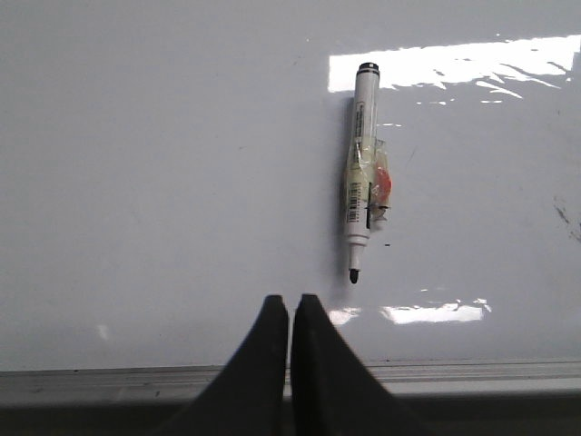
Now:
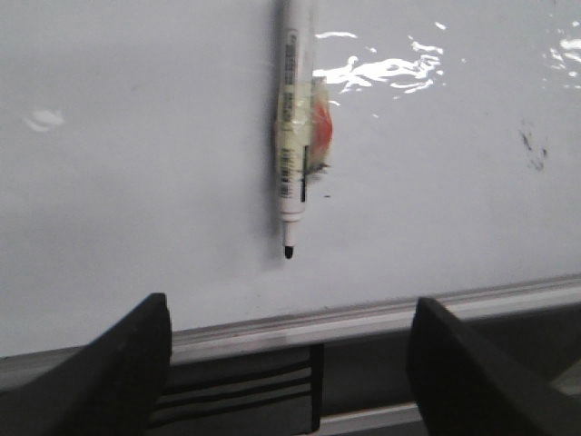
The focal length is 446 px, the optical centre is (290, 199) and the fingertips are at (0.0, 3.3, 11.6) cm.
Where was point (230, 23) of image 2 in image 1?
[314, 108]
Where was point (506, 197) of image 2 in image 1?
[553, 263]
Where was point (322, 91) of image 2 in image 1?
[383, 153]
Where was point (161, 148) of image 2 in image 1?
[252, 190]
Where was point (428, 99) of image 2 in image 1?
[469, 174]
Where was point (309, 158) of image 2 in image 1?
[373, 197]
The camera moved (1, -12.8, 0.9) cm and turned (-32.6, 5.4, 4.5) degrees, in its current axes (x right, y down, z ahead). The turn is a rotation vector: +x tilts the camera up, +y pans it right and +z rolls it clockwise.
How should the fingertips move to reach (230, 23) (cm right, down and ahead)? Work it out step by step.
Same point in image 1: (314, 108)
Lens distortion: small
Corrected for the turn = (314, 108) rotated by (32.6, -5.4, -4.5) degrees = (249, -234)
Parallax in y = -234 - 23 = -257 px
Pixels from centre = -234 - 199 = -433 px
Depth = (focal length * move down - pixels from centre * move ahead) / parallax = (446 * (-12.8) - (-433) * 0.9) / (-257) = (-5708.8 - (-389.7)) / (-257) = -5319.1 / (-257) = 20.7 cm
Right of the camera = (x - centre x) * depth / focal length = (230 - 290) * 20.7 / 446 = -2.8 cm
Down from the camera = (y - centre y) * depth / focal length = (23 - 199) * 20.7 / 446 = -8.2 cm
From the fingertips = (right, down, depth) - fingertips = (-2.8, -8.2, 20.7) - (0.0, 3.3, 11.6) = (-2.8, -11.5, 9.1) cm
Would the fingertips close on that exact spot? no
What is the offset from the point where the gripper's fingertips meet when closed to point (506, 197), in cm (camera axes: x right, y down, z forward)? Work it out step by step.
Same point in image 1: (553, 263)
Lens distortion: small
Corrected for the turn = (553, 263) rotated by (32.6, -5.4, -4.5) degrees = (515, -21)
Parallax in y = -21 - 197 = -218 px
Pixels from centre = -21 - 199 = -220 px
Depth = (focal length * move down - pixels from centre * move ahead) / parallax = (446 * (-12.8) - (-220) * 0.9) / (-218) = (-5708.8 - (-198)) / (-218) = -5510.8 / (-218) = 25.3 cm
Right of the camera ≈ 12.1 cm
Down from the camera ≈ -0.1 cm
From the fingertips = (right, down, depth) - fingertips = (12.1, -0.1, 25.3) - (0.0, 3.3, 11.6) = (12.1, -3.4, 13.7) cm
Would the fingertips close on that exact spot? no
